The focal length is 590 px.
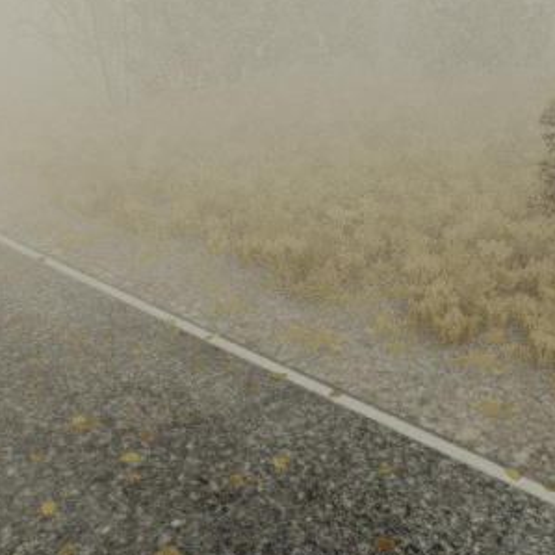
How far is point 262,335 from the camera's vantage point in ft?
24.3

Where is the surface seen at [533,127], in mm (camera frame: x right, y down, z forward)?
(6305, -3614, 14614)

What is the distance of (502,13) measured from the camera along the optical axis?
22.7m

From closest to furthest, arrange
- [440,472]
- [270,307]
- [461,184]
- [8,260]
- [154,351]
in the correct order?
[440,472], [154,351], [270,307], [8,260], [461,184]

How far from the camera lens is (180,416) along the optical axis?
5682mm

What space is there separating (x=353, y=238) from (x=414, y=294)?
81.4 inches

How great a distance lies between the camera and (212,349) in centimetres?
687

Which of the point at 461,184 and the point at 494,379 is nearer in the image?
the point at 494,379

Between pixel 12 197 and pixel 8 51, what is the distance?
2783cm

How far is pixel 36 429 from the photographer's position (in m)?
5.63

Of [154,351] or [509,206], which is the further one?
[509,206]

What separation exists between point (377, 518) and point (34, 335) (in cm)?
484

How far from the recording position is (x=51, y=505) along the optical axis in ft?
15.4

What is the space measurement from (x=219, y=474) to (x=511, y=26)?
23950mm

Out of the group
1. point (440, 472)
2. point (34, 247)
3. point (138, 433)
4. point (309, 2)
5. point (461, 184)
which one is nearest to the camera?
point (440, 472)

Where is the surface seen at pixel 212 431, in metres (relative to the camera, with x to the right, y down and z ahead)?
(-0.60, 1.46, 5.48)

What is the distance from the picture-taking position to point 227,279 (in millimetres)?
8923

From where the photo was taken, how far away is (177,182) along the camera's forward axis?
13.4 metres

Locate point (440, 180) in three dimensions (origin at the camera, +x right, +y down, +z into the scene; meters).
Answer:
(3.37, -1.92, 12.20)

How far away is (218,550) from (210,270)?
216 inches

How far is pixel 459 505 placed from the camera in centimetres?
448

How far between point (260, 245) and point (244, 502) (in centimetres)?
475
